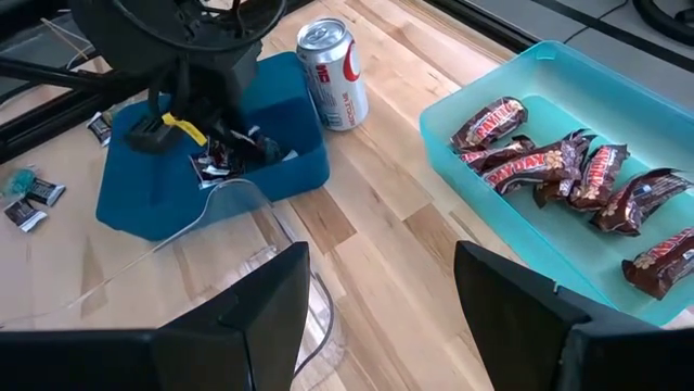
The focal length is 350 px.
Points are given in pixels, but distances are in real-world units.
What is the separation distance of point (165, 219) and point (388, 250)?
243 millimetres

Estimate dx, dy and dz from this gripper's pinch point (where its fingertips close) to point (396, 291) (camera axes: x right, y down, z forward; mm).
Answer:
(29, 72, 224)

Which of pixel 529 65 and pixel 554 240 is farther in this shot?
pixel 529 65

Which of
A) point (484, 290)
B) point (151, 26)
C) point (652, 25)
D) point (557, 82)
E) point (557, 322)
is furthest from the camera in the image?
point (652, 25)

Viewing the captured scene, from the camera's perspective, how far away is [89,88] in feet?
1.82

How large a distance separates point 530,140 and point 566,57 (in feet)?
0.34

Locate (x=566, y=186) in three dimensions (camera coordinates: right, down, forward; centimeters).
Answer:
(19.3, -0.9, 32.0)

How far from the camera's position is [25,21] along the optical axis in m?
0.81

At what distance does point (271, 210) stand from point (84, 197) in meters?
0.28

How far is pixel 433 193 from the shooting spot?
382 mm

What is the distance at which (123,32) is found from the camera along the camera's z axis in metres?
0.24

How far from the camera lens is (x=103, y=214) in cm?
36.5

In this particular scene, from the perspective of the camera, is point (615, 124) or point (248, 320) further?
point (615, 124)

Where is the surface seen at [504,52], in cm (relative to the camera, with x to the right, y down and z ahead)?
(20.4, -19.4, 47.7)

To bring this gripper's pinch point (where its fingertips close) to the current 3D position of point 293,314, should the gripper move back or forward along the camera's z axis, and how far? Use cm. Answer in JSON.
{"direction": "back", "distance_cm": 2.4}

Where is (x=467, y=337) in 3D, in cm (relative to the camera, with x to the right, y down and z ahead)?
(9.7, 12.1, 30.1)

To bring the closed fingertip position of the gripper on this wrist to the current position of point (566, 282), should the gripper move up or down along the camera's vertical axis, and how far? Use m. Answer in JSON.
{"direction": "down", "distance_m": 0.050}

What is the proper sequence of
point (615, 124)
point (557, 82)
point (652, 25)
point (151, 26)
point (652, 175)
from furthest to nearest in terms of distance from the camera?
1. point (652, 25)
2. point (557, 82)
3. point (615, 124)
4. point (652, 175)
5. point (151, 26)

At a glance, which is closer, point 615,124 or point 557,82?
point 615,124

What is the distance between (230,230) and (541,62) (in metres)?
0.40

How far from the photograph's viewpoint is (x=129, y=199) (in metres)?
0.42

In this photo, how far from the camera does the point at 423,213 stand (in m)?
0.37

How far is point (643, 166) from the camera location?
1.135 ft

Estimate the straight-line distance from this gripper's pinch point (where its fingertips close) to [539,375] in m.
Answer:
0.05

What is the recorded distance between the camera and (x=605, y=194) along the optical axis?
0.31m

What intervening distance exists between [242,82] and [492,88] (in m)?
0.26

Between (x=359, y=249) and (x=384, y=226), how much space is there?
0.118 feet
